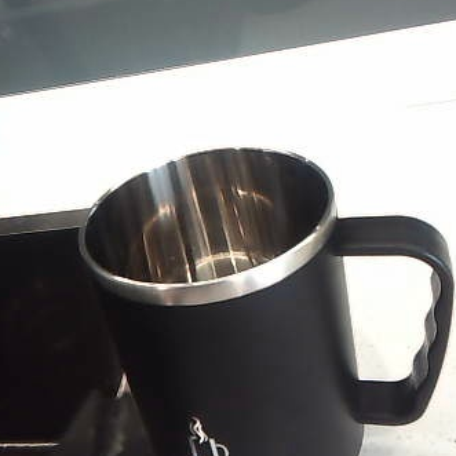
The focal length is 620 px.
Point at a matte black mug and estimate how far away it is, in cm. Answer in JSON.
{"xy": [214, 252], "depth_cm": 24.9}
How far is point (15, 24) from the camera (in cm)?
51.2
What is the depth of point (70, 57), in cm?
51.8
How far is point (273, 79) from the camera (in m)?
0.48
